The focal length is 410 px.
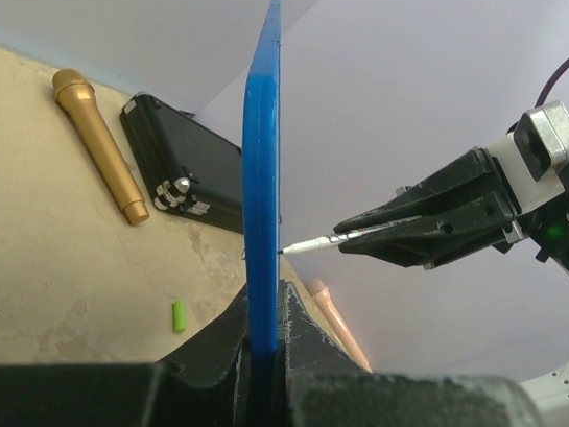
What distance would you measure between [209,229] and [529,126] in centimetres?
50.8

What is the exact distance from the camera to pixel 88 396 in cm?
3.8

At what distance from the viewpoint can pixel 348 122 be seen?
886 mm

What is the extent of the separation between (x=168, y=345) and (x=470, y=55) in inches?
30.04

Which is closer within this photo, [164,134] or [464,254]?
[464,254]

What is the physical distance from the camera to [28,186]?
0.422 meters

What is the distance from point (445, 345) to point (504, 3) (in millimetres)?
683

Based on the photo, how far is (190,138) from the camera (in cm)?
68.5

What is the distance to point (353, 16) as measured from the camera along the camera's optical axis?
34.86 inches

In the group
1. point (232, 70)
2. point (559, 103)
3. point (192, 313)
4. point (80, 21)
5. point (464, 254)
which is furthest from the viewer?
point (232, 70)

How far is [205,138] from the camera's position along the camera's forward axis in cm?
74.2

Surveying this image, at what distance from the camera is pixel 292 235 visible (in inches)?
36.46

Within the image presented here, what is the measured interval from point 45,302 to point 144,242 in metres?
0.171

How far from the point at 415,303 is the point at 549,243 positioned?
48.4cm

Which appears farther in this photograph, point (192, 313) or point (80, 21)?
point (80, 21)

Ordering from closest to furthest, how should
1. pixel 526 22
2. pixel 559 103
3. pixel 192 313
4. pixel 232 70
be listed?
pixel 559 103, pixel 192 313, pixel 526 22, pixel 232 70

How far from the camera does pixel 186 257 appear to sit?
574mm

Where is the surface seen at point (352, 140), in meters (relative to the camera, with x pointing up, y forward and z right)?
(0.158, 0.882, 0.147)

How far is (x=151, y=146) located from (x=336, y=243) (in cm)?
39.3

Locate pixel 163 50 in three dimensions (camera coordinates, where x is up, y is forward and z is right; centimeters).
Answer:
(30.1, 76.1, -22.4)

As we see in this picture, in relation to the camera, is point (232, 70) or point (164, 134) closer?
point (164, 134)

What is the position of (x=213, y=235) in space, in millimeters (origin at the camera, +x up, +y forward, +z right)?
(-37, 681, -118)

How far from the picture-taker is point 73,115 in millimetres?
537
